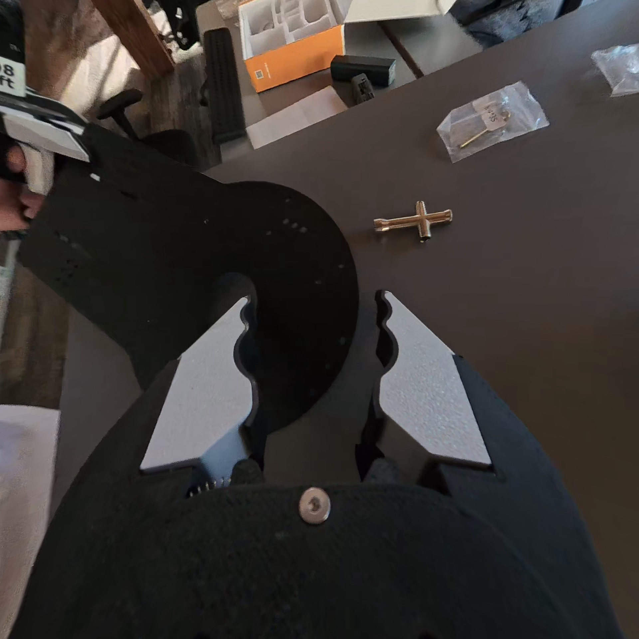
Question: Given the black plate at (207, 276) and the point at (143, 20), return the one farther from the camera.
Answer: point at (143, 20)

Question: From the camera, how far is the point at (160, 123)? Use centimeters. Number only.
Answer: 220.9

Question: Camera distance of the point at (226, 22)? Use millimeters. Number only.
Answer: 1043

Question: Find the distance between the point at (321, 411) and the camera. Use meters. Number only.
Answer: 0.146

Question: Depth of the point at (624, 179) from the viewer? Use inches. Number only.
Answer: 5.9

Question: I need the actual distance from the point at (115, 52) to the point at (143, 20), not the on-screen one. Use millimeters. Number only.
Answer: 1154

